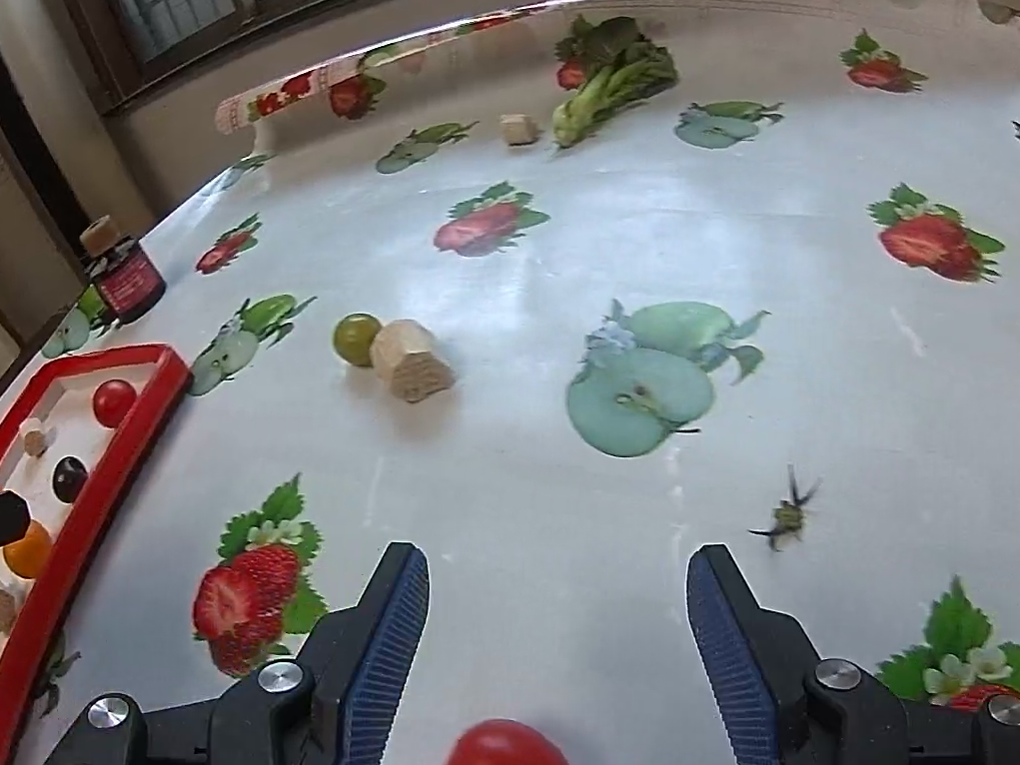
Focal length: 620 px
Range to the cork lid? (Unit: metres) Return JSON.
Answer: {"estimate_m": 0.393}
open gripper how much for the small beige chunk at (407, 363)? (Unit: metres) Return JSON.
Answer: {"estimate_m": 0.027}
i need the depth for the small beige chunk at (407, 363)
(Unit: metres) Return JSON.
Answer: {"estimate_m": 0.260}
